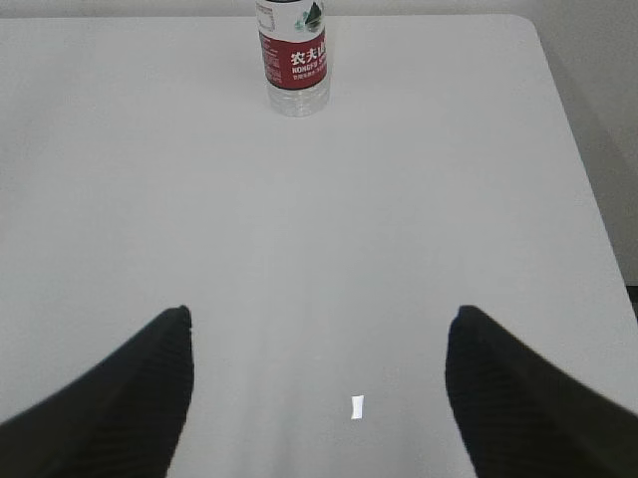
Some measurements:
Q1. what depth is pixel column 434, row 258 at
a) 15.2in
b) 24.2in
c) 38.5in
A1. a)

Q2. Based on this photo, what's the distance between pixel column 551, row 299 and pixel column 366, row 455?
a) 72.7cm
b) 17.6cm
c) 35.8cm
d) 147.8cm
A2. b)

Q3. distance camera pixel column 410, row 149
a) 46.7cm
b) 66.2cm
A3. a)

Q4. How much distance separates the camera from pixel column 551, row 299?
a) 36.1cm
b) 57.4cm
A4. a)

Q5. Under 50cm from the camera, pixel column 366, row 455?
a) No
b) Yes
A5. b)

